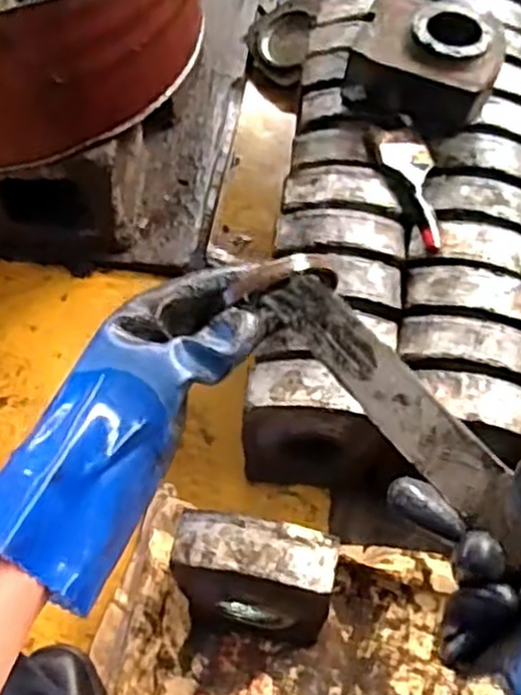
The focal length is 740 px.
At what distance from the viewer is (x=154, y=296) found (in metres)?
0.43

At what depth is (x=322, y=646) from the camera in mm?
781

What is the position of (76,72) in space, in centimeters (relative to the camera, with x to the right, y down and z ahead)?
(-20.2, -29.6, 81.9)

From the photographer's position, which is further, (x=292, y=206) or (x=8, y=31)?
(x=292, y=206)

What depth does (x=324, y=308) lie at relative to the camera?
0.47 meters

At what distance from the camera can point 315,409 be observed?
30.21 inches

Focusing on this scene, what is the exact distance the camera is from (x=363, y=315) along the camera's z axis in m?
0.83

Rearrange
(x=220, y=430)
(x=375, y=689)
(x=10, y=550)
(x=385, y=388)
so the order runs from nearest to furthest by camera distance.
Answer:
(x=10, y=550), (x=385, y=388), (x=375, y=689), (x=220, y=430)

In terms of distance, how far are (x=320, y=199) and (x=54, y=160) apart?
327 mm

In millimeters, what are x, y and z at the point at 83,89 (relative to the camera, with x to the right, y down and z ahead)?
(-200, -287, 844)

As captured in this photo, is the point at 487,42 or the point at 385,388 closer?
the point at 385,388

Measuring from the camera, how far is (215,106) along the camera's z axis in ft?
3.90

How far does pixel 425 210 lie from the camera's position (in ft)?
2.96

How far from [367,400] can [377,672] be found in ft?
1.53

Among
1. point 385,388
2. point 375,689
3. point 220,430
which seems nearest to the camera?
point 385,388

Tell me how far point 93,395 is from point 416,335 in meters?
0.50

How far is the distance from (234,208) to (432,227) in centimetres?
33.0

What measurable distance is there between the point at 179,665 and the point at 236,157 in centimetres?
73.5

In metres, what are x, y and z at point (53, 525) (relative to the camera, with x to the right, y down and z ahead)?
(-0.103, 0.089, 0.357)

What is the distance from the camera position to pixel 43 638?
78.5cm

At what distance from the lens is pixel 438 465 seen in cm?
40.9

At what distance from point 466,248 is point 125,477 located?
59.7cm

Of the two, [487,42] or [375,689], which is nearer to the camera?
[375,689]
